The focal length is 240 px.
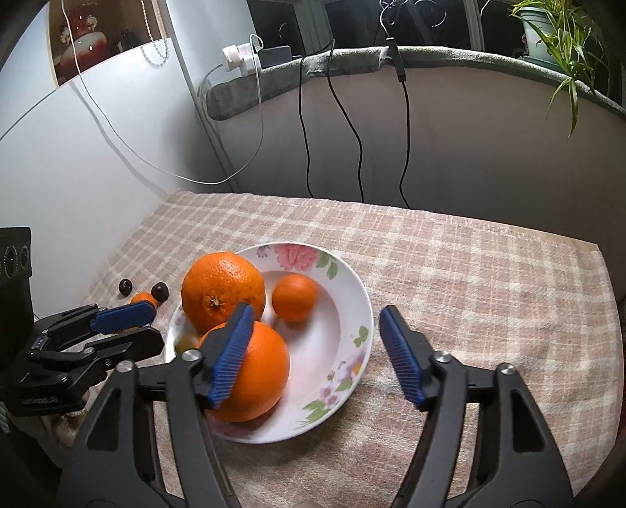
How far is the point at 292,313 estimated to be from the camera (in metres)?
0.178

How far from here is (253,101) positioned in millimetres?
402

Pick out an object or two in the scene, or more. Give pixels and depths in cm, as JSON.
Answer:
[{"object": "pink plaid cloth", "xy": [469, 273], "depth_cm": 19.3}, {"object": "plate", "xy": [352, 281], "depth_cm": 18.4}]

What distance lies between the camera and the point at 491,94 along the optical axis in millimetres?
209

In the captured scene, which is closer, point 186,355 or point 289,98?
point 186,355

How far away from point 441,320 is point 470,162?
264 millimetres

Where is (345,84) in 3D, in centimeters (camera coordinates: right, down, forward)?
(4.7, -25.3, 31.2)

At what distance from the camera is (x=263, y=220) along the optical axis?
0.326 m

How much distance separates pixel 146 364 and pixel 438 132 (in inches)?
19.04

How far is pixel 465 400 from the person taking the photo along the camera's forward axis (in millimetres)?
49

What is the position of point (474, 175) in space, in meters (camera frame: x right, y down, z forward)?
(0.251, -0.113, 0.306)

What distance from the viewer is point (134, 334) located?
0.102 metres

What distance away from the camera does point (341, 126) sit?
1.210 feet

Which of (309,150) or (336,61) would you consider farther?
(309,150)

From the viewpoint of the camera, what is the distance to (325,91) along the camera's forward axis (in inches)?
13.12

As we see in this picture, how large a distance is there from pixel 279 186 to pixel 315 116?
0.209 meters

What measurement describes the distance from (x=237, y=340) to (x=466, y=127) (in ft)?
1.215

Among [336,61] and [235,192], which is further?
[235,192]
